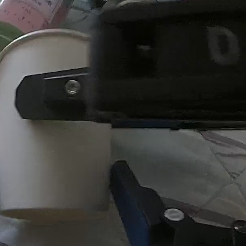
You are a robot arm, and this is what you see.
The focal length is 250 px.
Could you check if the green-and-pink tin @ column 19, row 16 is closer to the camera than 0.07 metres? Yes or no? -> No
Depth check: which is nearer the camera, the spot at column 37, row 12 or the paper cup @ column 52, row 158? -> paper cup @ column 52, row 158
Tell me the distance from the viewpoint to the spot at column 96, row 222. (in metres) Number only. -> 0.133
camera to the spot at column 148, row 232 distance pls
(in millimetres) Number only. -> 76
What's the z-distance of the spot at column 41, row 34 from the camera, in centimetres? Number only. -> 11.5
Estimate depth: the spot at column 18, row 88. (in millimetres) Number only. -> 97
